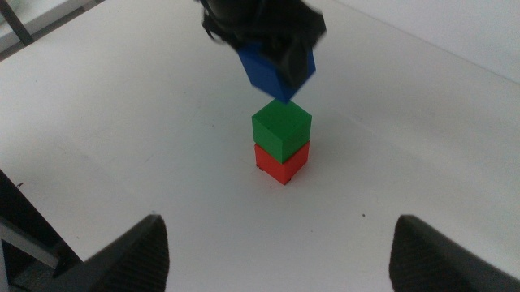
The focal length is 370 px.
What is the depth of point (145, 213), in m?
0.459
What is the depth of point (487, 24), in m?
0.525
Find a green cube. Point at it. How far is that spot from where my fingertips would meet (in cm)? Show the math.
Where the fingertips would meet: at (280, 243), depth ≈ 11.9 cm
Green cube: at (282, 120), depth ≈ 40.0 cm
Forward = object depth - fingertip depth = 40.0 - 11.9 = 28.1 cm
Right of the fingertips ≈ 1.7 cm
Down from the fingertips ≈ -5.9 cm
Total distance = √(forward² + right² + down²) = √(28.1² + 1.7² + (-5.9)²) = 28.8 cm
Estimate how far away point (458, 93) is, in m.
0.552
